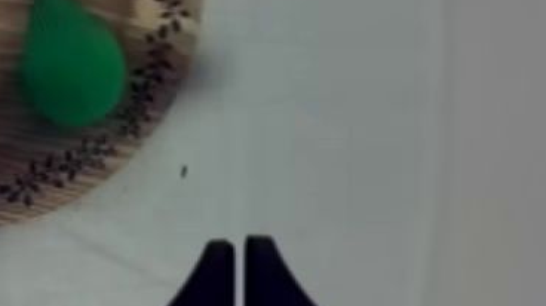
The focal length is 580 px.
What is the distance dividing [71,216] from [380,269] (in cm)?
26.3

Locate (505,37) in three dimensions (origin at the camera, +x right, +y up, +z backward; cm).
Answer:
(19.3, 9.4, -44.5)

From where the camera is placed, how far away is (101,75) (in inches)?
11.79

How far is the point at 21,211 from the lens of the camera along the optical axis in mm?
329

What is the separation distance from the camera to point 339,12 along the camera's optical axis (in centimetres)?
42.4

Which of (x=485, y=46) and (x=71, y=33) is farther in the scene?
(x=485, y=46)

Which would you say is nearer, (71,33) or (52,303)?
(71,33)

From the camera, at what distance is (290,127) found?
42.1 centimetres

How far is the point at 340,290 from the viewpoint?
469mm

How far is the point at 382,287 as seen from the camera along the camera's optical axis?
489mm

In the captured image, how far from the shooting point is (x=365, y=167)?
0.458 metres

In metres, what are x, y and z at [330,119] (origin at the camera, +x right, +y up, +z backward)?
(0.043, 0.025, -0.435)

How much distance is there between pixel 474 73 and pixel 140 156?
0.286 meters

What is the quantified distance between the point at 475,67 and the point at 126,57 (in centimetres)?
29.0

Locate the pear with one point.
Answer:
(68, 64)

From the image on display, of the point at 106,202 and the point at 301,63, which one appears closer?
the point at 106,202

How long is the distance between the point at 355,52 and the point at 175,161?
161 mm

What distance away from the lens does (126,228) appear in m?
0.375
